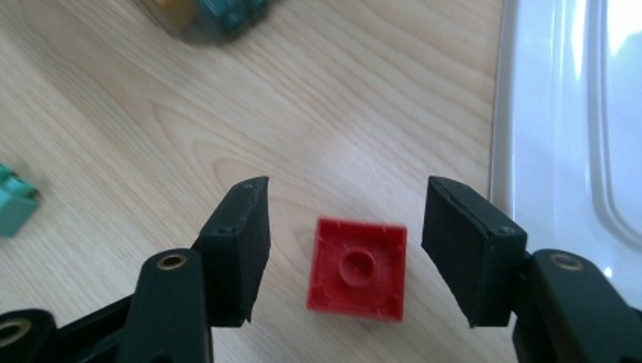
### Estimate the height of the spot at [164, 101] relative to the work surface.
about 0 mm

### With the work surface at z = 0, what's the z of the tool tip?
about 30 mm

